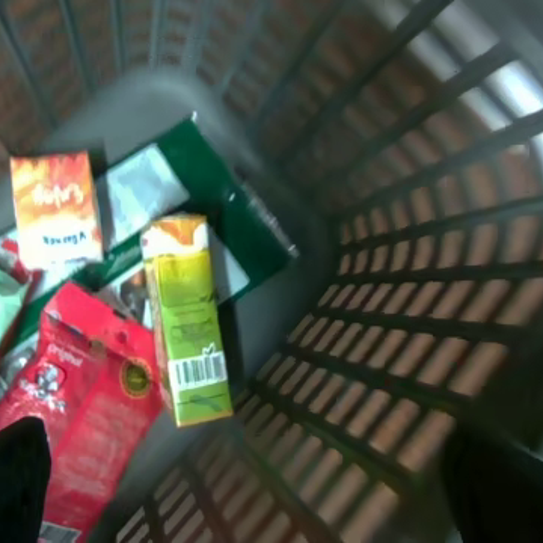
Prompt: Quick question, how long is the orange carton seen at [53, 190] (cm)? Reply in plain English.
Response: At its longest, the orange carton seen at [53, 190] measures roughly 7.3 cm.

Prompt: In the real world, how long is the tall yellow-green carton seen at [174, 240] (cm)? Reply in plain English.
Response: Taking its longest dimension, the tall yellow-green carton seen at [174, 240] measures about 13.3 cm.

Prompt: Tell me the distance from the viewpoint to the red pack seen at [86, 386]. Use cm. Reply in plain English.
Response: From the viewpoint of this photo, the red pack seen at [86, 386] is 31.9 cm away.

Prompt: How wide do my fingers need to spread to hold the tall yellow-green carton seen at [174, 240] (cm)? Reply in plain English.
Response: Measured across, the tall yellow-green carton seen at [174, 240] comes to 4.0 cm.

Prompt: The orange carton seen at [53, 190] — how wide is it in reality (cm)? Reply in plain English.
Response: The physical width of the orange carton seen at [53, 190] comes out to 5.1 cm.

